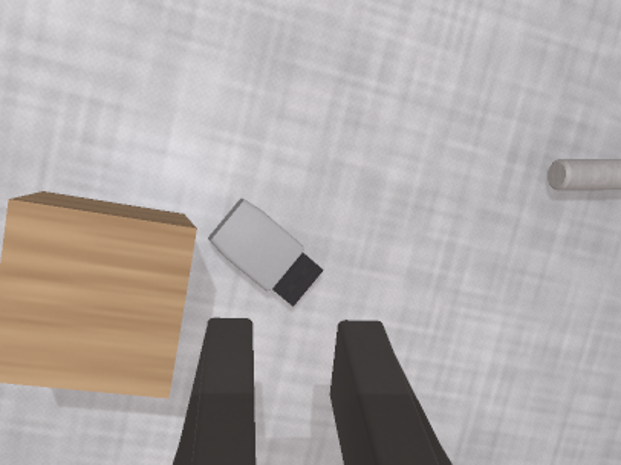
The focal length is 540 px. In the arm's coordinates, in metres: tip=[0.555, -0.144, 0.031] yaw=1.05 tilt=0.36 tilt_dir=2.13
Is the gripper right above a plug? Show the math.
Plug: at (265, 251)
Going straight down, the gripper lands at: (237, 287)
Error right in the image ≈ 0.007 m
Error up in the image ≈ 0.012 m
Image right, in the arm's axes = (cos(yaw), sin(yaw)) = (cos(1.05), sin(1.05)) = (0.498, 0.867)
Image up, in the arm's axes = (-sin(yaw), cos(yaw)) = (-0.867, 0.498)
Move = error right × image right + error up × image up = 0.007 × (0.498, 0.867) + 0.012 × (-0.867, 0.498) = (-0.007, 0.012) m
Goal = tip + move = (0.555, -0.144) + (-0.007, 0.012) = (0.548, -0.132) m
Distance to move = √((-0.007)² + 0.012²) = 0.014 m
Lined up (within 0.02 m)? 0.014 < 0.02, so yes
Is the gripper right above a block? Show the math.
Block: at (89, 295)
Going straight down, the gripper lands at: (237, 287)
Error right in the image ≈ -0.039 m
Error up in the image ≈ 0.008 m
Image right, in the arm's axes = (cos(yaw), sin(yaw)) = (cos(1.05), sin(1.05)) = (0.498, 0.867)
Image up, in the arm's axes = (-sin(yaw), cos(yaw)) = (-0.867, 0.498)
Move = error right × image right + error up × image up = -0.039 × (0.498, 0.867) + 0.008 × (-0.867, 0.498) = (-0.026, -0.030) m
Goal = tip + move = (0.555, -0.144) + (-0.026, -0.030) = (0.529, -0.174) m
Distance to move = √((-0.026)² + (-0.030)²) = 0.040 m
Lined up (within 0.02 m)? 0.040 ≥ 0.02, so no
